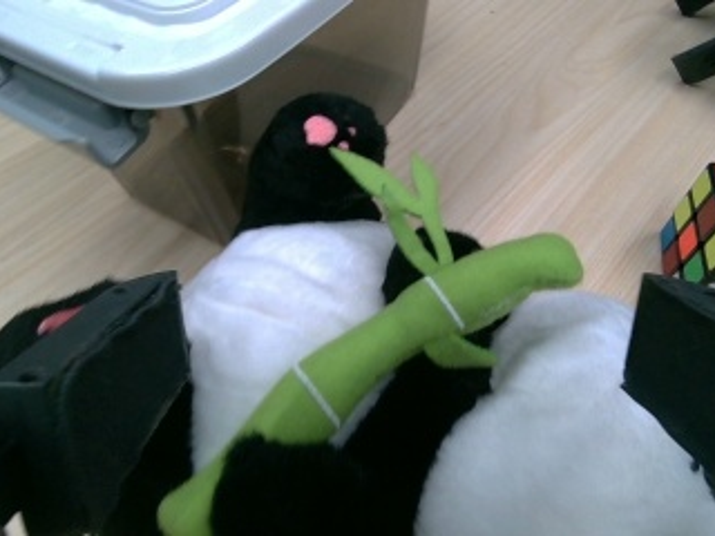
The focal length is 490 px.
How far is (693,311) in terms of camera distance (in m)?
0.075

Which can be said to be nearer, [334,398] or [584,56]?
[334,398]

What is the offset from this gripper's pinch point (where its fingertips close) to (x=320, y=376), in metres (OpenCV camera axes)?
(-0.020, 0.019, 0.003)

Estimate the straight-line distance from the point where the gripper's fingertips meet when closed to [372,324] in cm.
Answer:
1.5

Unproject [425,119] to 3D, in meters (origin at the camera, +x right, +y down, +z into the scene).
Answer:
(0.048, -0.104, 0.338)

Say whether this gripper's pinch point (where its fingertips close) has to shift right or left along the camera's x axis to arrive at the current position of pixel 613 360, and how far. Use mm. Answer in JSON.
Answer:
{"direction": "right", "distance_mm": 51}

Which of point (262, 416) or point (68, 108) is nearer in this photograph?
point (262, 416)

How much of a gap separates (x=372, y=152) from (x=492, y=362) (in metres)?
0.093

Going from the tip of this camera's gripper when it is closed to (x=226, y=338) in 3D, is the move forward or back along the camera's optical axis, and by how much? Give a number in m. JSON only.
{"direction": "forward", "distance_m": 0.023}

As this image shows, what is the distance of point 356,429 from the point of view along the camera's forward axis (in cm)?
12.6

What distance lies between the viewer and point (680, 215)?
0.248 m

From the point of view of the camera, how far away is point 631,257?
0.266 metres

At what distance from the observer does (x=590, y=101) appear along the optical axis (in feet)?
1.117

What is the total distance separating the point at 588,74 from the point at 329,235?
0.997ft

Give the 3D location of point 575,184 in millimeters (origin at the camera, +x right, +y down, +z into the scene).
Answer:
(135, -52, 298)

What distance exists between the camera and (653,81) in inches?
13.76

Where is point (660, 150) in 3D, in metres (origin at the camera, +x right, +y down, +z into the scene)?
(0.196, -0.076, 0.310)

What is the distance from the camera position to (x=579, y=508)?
0.332ft

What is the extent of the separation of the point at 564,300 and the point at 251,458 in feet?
0.318

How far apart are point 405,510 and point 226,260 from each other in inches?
3.53

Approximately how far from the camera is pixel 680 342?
77 millimetres

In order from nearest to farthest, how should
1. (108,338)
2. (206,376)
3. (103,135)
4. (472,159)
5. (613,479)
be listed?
(108,338) < (613,479) < (206,376) < (103,135) < (472,159)

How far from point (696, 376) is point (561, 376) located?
0.144 ft

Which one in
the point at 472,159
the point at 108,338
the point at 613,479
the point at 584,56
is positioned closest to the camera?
the point at 108,338

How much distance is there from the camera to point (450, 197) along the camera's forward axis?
0.974ft

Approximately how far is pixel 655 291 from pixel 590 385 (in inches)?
1.57

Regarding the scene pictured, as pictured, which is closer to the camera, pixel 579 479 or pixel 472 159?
pixel 579 479
